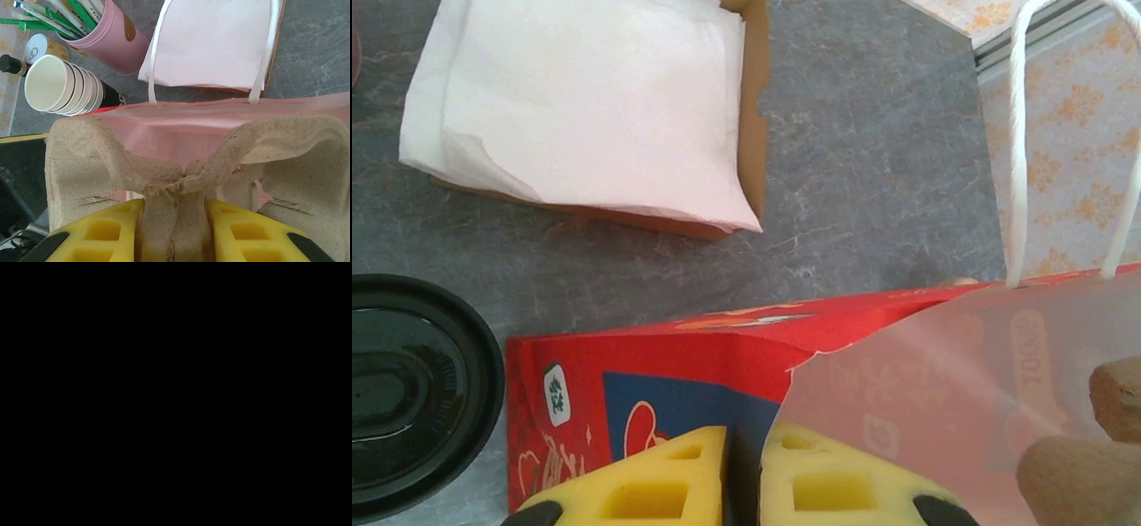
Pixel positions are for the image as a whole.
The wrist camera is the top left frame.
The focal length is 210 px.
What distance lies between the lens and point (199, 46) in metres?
0.395

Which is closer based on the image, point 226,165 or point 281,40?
point 226,165

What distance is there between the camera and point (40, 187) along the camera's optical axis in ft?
0.487

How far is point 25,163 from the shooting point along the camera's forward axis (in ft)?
0.464

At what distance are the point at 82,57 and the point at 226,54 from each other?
1.209 feet

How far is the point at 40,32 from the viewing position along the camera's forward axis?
1.997ft

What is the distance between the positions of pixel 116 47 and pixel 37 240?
400mm

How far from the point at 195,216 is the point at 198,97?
36.5 centimetres

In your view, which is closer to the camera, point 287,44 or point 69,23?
point 69,23

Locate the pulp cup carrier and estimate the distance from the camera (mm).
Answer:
(76, 158), 109 mm

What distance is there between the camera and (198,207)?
0.247 ft

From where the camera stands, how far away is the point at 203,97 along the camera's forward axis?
0.421 metres

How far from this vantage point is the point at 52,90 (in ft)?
1.173

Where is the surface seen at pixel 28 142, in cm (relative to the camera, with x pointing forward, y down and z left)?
(14.3, 0.9, 10.1)

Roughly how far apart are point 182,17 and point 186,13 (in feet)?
0.040

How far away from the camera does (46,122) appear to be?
1.823ft

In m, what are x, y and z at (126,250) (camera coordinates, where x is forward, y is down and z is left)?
(0.056, 0.032, 0.013)

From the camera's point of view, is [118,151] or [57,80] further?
[57,80]
